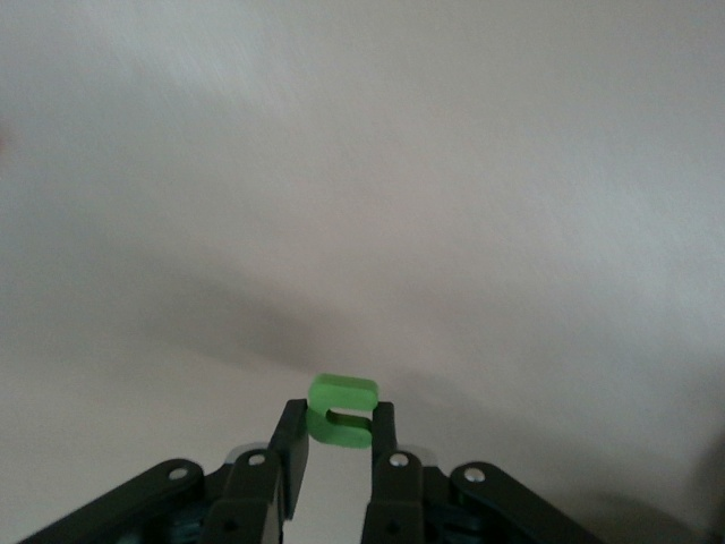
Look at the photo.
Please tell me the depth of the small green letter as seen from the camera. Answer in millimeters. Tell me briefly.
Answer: Looks like 142 millimetres.
